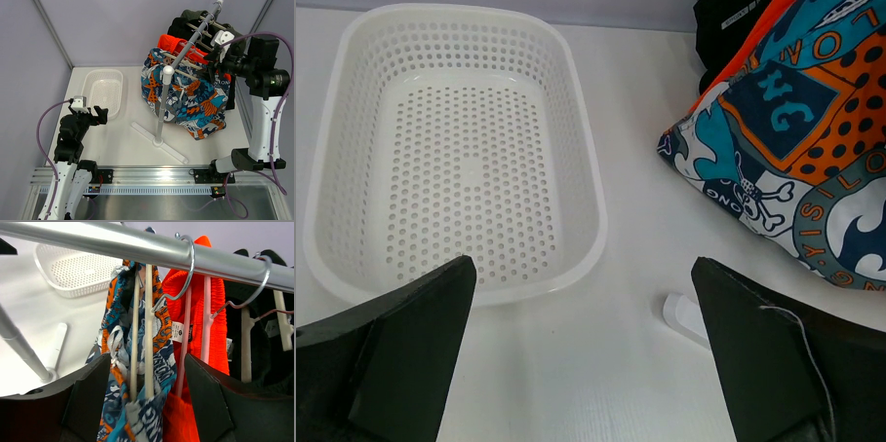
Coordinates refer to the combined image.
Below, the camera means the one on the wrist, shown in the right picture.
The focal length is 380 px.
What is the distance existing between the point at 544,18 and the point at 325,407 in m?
0.657

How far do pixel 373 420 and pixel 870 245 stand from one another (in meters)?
0.422

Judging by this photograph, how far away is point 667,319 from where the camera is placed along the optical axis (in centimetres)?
38.3

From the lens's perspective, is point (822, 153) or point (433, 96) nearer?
point (822, 153)

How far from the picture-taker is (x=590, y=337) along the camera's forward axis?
1.212 ft

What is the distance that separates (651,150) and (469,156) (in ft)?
0.754

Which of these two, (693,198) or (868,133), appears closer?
(868,133)

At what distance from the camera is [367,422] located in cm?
7.9

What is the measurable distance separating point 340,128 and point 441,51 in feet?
0.595

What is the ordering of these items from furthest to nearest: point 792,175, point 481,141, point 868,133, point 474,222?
1. point 481,141
2. point 474,222
3. point 792,175
4. point 868,133

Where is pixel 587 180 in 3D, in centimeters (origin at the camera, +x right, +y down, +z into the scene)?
(-0.4, -3.9, 37.0)

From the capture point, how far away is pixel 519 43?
472mm

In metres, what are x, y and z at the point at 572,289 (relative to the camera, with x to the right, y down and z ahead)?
(-0.018, 0.069, 0.390)

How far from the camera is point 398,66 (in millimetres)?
452

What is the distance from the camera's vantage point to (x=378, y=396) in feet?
0.270

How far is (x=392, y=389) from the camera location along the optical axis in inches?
3.48

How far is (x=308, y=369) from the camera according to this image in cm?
6.2

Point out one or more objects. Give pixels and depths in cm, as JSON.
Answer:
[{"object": "patterned shorts", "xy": [809, 129], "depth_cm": 32.3}]
